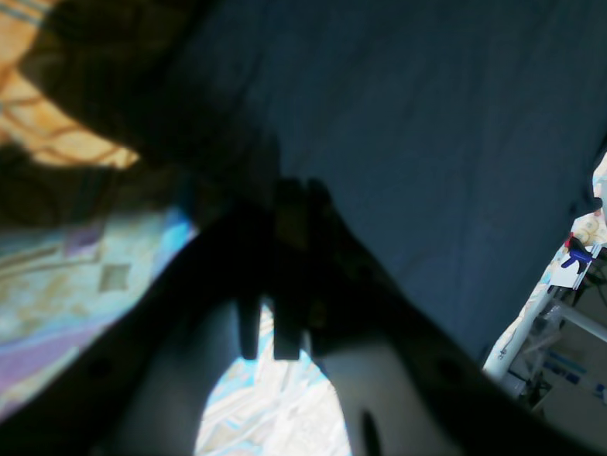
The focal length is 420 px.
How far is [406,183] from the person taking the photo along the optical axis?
0.19 meters

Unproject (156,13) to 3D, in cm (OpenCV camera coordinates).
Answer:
(-3.0, -4.3, 8.4)

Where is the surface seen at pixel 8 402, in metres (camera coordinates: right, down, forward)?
(-0.066, 0.039, 0.091)

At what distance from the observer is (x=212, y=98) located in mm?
94

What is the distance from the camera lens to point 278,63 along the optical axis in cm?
10.5

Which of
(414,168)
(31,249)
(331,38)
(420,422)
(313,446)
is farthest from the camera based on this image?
(313,446)

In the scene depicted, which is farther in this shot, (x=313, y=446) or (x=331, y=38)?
(x=313, y=446)

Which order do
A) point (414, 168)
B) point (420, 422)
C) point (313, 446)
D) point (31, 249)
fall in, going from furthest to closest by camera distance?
point (313, 446), point (414, 168), point (31, 249), point (420, 422)

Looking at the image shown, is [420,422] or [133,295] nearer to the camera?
[420,422]

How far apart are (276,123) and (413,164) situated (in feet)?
0.29

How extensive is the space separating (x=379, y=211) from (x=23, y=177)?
131mm

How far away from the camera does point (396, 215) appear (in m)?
0.19

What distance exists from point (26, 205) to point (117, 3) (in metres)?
0.04

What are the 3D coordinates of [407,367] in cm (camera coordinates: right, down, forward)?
(1.6, 2.2, 6.5)

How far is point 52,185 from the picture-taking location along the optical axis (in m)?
0.08

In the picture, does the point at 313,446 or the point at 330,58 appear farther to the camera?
the point at 313,446

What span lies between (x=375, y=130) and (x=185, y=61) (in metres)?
0.08

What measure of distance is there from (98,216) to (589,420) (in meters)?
2.42

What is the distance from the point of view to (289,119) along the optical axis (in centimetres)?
11.5

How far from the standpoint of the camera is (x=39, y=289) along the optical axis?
0.09 metres

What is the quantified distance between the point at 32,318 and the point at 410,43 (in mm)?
138

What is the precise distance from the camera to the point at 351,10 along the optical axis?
0.387 feet

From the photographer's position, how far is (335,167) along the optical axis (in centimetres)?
14.2
